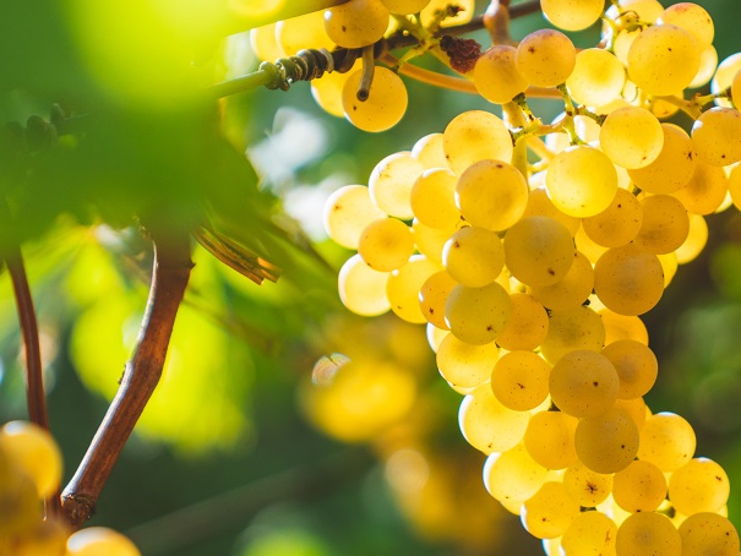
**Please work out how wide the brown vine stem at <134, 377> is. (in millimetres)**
Somewhere near 8 mm.

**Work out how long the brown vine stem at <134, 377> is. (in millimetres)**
Roughly 71 mm.

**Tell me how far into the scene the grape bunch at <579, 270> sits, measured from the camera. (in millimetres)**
It's 317 mm away.

